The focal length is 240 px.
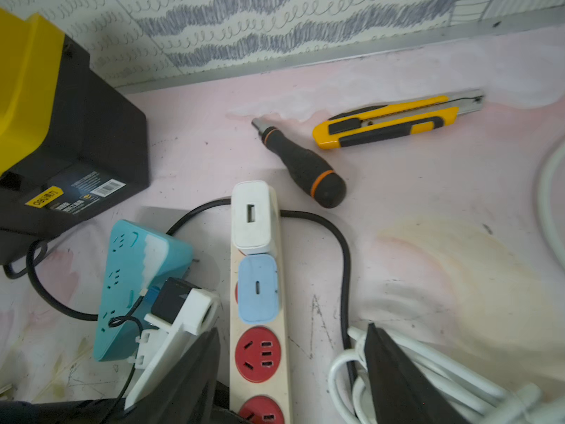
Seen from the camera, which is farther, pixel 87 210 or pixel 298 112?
pixel 87 210

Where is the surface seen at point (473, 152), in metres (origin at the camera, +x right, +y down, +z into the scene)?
(0.174, -0.051, 0.210)

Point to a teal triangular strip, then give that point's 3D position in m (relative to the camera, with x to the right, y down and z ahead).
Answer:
[132,286], at (-0.156, 0.073, 0.255)

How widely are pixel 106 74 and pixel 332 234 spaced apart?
1.786 feet

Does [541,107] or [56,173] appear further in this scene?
[56,173]

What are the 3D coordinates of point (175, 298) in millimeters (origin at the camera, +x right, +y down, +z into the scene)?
(-93, 70, 211)

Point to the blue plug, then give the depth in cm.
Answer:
(259, 288), 17.2 cm

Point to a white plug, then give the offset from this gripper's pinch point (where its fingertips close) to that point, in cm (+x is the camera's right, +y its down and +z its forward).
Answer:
(250, 214), offset (-2.6, -4.7, 7.1)

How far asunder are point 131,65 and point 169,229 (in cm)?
32.6

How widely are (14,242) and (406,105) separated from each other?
1.892 ft

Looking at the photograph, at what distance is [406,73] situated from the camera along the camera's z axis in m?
0.256

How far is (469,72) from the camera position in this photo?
231 mm

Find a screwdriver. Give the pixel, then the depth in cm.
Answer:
(302, 165), 23.4 cm

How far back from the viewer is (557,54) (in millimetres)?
206

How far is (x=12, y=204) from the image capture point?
0.998 feet

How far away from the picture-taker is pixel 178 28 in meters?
0.349

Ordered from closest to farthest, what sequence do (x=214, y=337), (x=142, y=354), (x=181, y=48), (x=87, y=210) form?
(x=214, y=337)
(x=142, y=354)
(x=87, y=210)
(x=181, y=48)

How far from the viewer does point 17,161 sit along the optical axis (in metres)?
0.237

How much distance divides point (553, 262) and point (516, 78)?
15.8cm

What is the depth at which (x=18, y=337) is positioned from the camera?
0.373 metres

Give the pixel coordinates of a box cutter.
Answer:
(393, 122)

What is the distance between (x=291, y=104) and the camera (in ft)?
0.996
